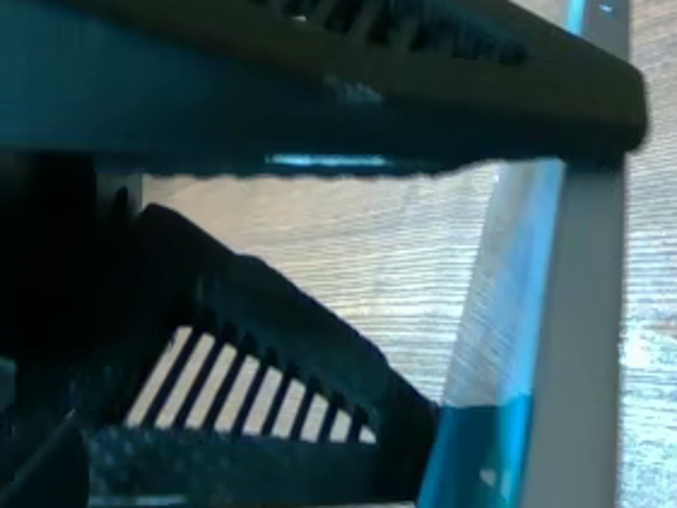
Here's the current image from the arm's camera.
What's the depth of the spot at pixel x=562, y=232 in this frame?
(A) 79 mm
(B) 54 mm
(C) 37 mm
A

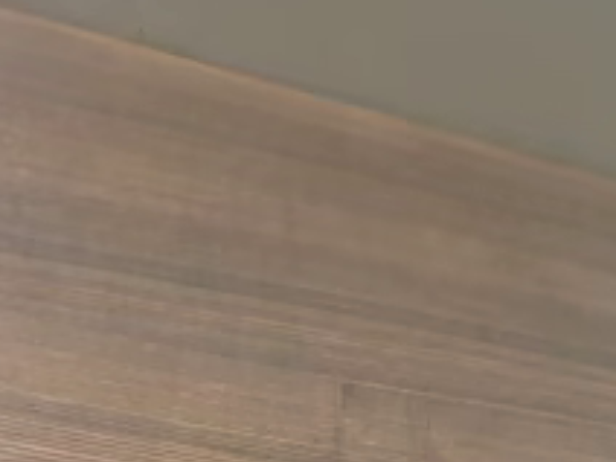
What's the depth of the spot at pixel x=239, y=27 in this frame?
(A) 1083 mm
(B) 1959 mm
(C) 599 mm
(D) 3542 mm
C

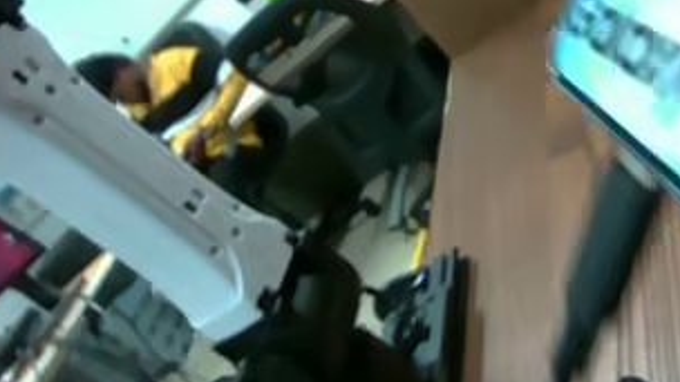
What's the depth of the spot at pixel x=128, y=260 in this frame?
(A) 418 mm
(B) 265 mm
A

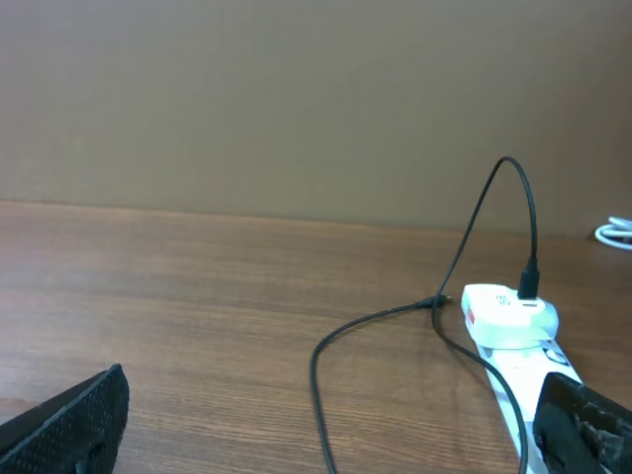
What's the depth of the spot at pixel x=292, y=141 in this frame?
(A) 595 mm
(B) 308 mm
A

